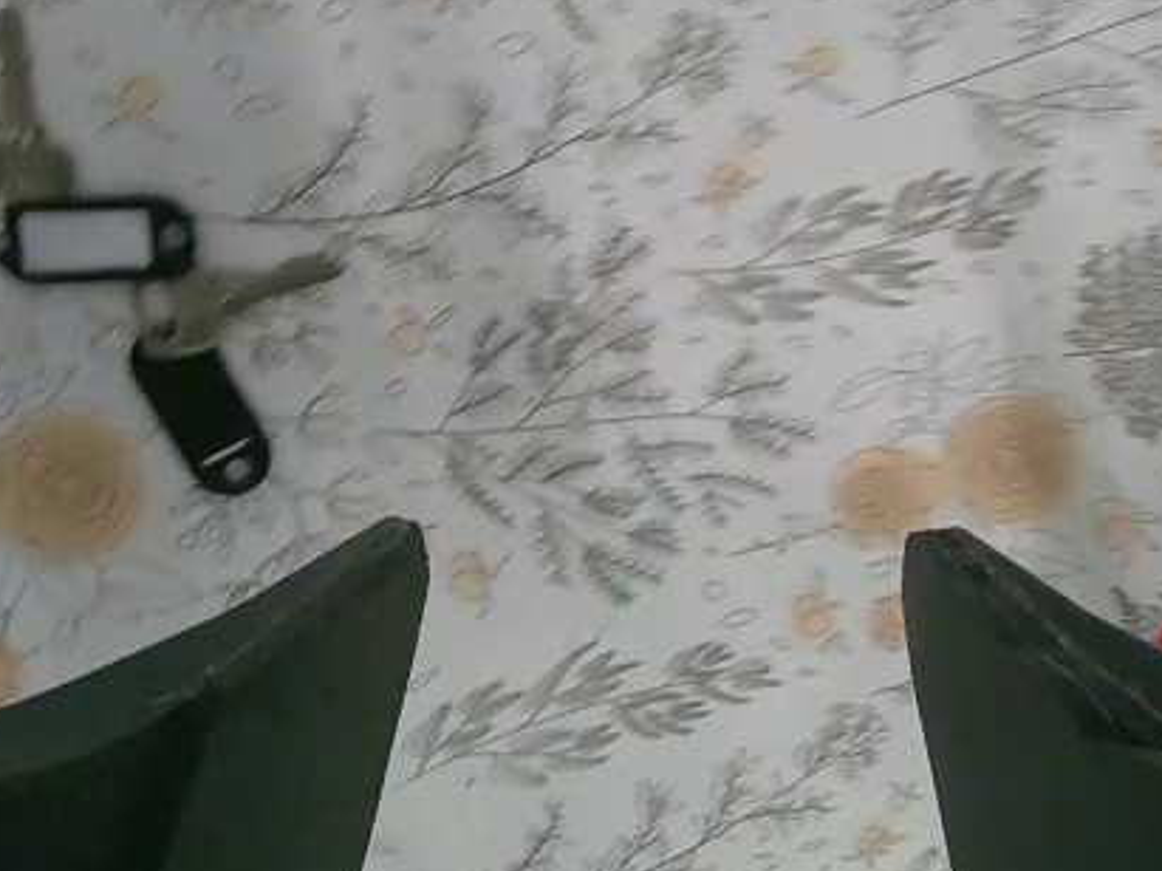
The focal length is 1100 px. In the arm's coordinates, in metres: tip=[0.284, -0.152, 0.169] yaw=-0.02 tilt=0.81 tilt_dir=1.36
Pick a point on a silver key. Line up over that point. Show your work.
Silver key: at (204, 301)
Where the gripper would land: (557, 429)
Offset right in the picture ≈ -0.091 m
Offset up in the picture ≈ 0.034 m
Picture right, in the arm's axes = (cos(yaw), sin(yaw)) = (cos(-0.02), sin(-0.02)) = (1.000, -0.020)
Picture up, in the arm's axes = (-sin(yaw), cos(yaw)) = (0.020, 1.000)
Move = offset right × picture right + offset up × picture up = -0.091 × (1.000, -0.020) + 0.034 × (0.020, 1.000) = (-0.090, 0.036) m
Goal = tip + move = (0.284, -0.152) + (-0.090, 0.036) = (0.194, -0.116) m
Length of the move = √((-0.090)² + 0.036²) = 0.097 m
Lined up to begin with (within 0.02 m)? 0.097 ≥ 0.02, so no
